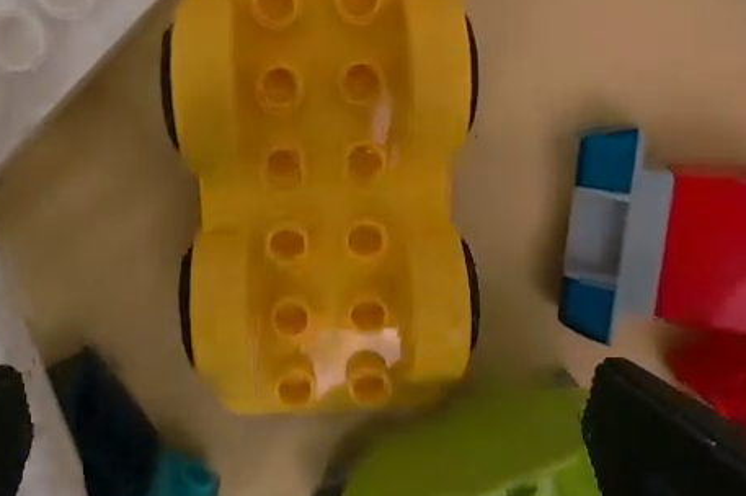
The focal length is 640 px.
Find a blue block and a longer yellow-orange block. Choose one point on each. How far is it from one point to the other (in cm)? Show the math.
Blue block: at (606, 165), depth ~ 14.4 cm
Longer yellow-orange block: at (322, 79), depth ~ 12.5 cm
Gap in the image plane ~ 6.7 cm
Depth gap = 14.4 - 12.5 = 1.9 cm
Distance = sqrt(gap in the image plane**2 + depth gap**2) = sqrt(6.7**2 + 1.9**2) = 7.0 cm
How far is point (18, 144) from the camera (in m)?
0.141
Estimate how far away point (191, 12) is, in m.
0.122
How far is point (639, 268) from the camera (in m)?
0.138
